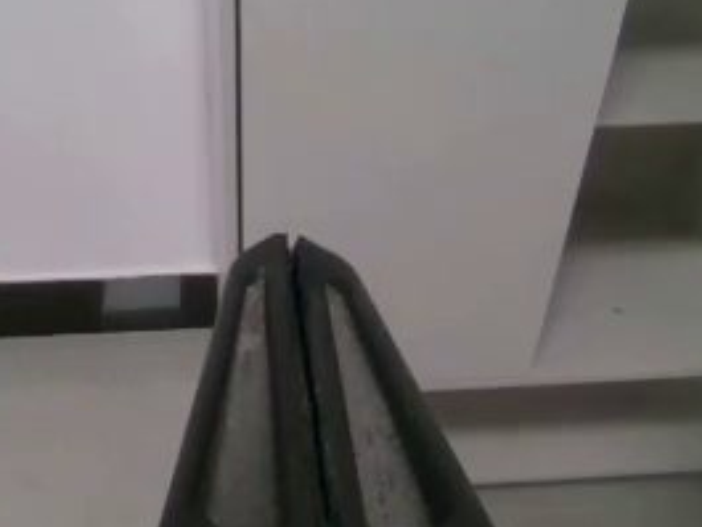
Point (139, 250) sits 26 in from the camera.
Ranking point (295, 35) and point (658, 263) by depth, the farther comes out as point (658, 263).
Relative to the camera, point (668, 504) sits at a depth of 25 in.
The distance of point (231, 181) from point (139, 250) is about 10 in.
